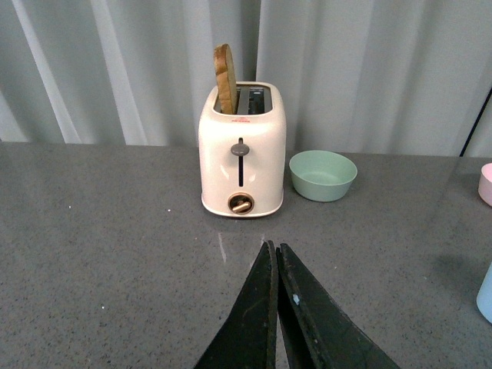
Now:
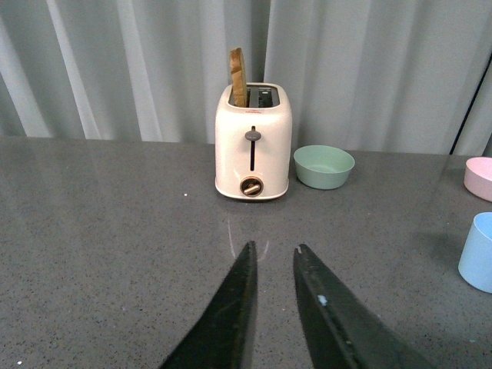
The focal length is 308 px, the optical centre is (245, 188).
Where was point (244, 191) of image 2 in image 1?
[232, 209]
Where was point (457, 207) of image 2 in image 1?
[471, 222]
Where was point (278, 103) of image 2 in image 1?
[270, 108]
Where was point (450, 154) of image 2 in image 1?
[461, 155]
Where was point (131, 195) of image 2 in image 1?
[109, 211]
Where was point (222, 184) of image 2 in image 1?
[209, 200]
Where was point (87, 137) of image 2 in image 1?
[66, 141]
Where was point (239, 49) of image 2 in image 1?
[225, 46]
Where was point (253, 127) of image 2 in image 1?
[240, 139]
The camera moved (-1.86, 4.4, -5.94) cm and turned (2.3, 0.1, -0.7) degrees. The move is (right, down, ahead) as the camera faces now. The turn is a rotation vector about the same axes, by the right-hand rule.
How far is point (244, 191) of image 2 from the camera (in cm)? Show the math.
Match in image 1: (232, 209)
Lens distortion: small
With the camera's turn undone = (232, 209) rotated by (-2.3, -0.1, 0.7) degrees = (231, 221)
Disparity in y = 221 − 191 = 30 px
Pixels from centre = 221 − 188 = 33 px
Depth = (focal length × move down − pixels from centre × move ahead) / disparity = (308 × 4.4 − 33 × (-5.94)) / 30 = (1355.2 − (-196.02)) / 30 = 1551.22 / 30 = 51.7 cm
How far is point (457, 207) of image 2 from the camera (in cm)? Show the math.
Match in image 1: (471, 222)
Lens distortion: small
With the camera's turn undone = (471, 222) rotated by (-2.3, -0.1, 0.7) degrees = (471, 237)
Disparity in y = 237 − 207 = 30 px
Pixels from centre = 237 − 188 = 49 px
Depth = (focal length × move down − pixels from centre × move ahead) / disparity = (308 × 4.4 − 49 × (-5.94)) / 30 = (1355.2 − (-291.06)) / 30 = 1646.26 / 30 = 54.9 cm
